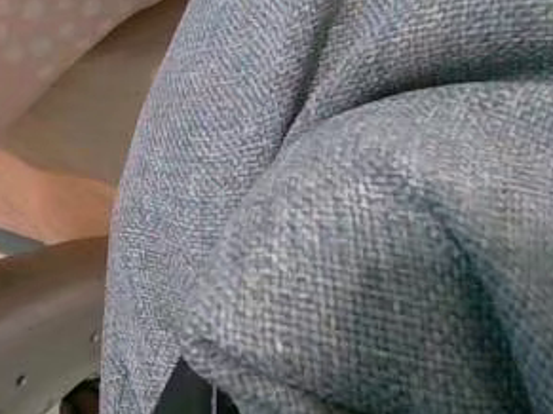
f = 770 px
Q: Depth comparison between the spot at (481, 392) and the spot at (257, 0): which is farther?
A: Looking at the spot at (481, 392) and the spot at (257, 0), the one further back is the spot at (257, 0).
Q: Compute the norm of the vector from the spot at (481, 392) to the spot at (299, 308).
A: The real-world distance between the spot at (481, 392) and the spot at (299, 308) is approximately 0.6 inches.
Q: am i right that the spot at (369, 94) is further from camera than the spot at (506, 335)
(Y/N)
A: Y
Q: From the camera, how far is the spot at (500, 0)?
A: The z-distance from the camera to the spot at (500, 0) is 2.9 inches.
